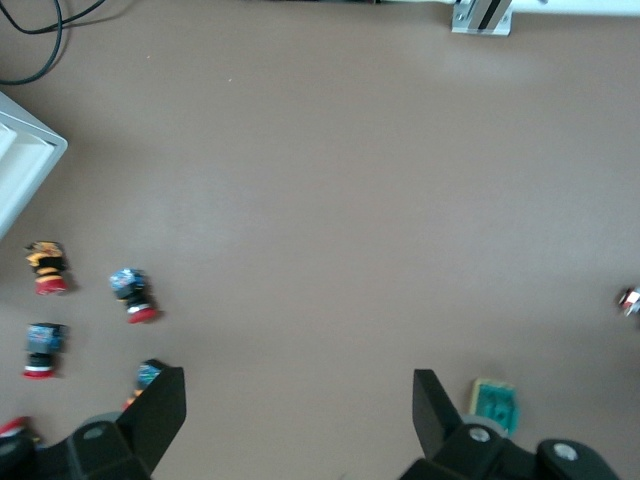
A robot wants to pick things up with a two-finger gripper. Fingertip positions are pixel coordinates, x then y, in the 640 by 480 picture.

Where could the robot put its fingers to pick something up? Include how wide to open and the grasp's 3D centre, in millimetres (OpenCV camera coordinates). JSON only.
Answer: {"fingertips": [[46, 239], [65, 294]], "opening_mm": 90, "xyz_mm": [-406, 34, 583]}

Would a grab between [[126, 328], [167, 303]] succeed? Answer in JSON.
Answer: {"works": true}

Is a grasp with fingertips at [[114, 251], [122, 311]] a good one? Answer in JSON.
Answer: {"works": false, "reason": "slips"}

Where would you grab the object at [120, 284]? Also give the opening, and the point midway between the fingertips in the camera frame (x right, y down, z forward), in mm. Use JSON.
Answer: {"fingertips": [[122, 302], [152, 287]], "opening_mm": 52, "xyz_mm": [-275, 75, 571]}

